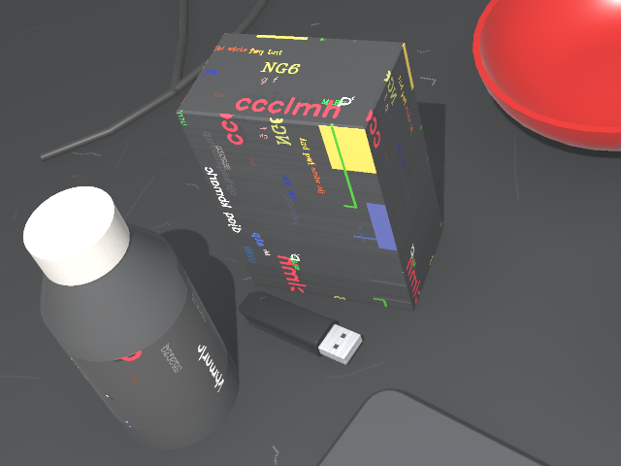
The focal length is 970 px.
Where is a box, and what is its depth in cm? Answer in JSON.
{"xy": [318, 164], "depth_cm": 32.4}
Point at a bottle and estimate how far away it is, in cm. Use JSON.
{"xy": [130, 319], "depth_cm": 30.7}
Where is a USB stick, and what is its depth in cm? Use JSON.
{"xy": [299, 326], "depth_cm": 37.1}
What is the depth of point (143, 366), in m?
0.32
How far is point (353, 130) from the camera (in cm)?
30.5
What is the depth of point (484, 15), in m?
0.43
